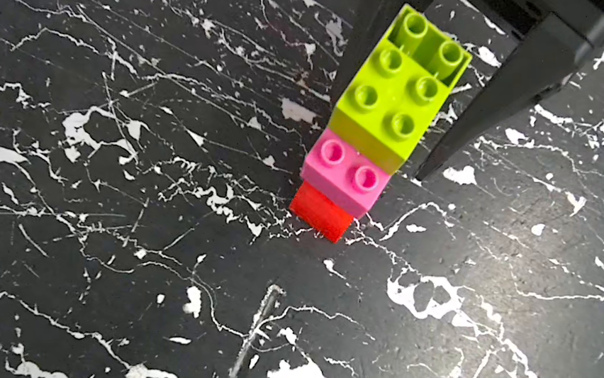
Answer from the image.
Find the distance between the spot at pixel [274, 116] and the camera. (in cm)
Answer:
27.6 cm
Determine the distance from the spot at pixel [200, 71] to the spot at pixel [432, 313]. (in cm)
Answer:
17.9 cm
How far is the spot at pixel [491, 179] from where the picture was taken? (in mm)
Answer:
280 mm
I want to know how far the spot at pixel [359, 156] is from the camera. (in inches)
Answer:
7.5 in
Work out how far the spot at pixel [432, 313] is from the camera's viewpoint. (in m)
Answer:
0.256 m
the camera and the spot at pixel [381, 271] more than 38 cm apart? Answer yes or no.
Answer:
No
